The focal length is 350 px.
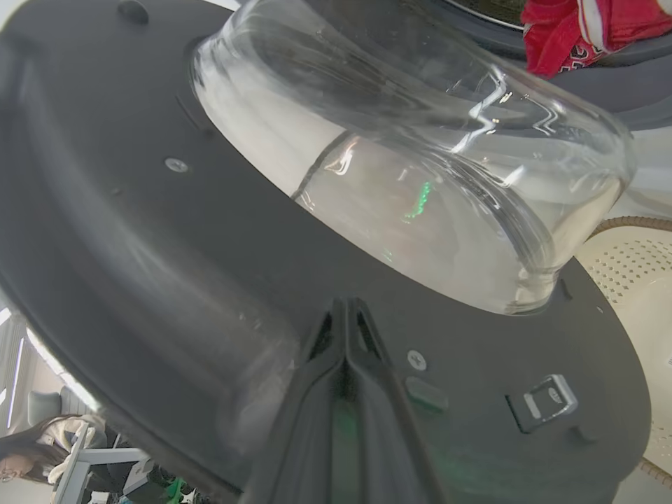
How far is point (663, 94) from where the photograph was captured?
0.274 metres

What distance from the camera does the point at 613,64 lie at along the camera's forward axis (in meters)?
0.306

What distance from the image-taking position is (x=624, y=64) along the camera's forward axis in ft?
0.985

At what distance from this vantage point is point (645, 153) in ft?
0.947

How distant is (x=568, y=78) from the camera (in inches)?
12.86
